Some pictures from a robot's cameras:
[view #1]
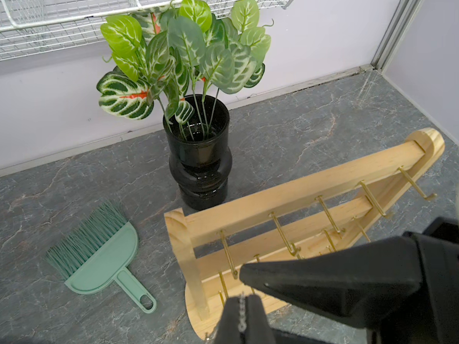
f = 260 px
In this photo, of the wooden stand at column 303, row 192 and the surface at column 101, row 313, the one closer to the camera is the wooden stand at column 303, row 192.
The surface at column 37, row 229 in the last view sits 18.2in from the camera.
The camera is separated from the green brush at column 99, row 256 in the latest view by 17.0in.
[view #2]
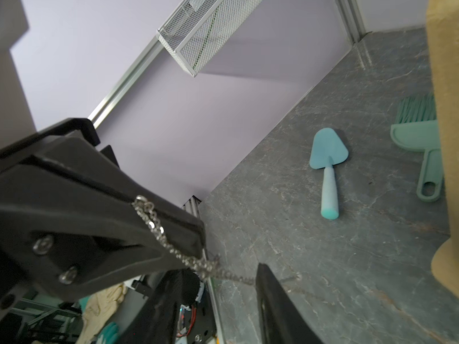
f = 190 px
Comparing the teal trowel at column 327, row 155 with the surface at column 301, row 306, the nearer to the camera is the surface at column 301, row 306.
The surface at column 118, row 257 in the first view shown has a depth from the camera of 17.0in.
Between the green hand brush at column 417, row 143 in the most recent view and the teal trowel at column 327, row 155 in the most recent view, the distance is 5.1in.
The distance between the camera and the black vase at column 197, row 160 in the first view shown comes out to 14.5in.
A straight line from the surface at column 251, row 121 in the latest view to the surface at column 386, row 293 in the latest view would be 19.6in long.
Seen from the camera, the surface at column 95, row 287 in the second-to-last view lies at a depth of 16.1in.
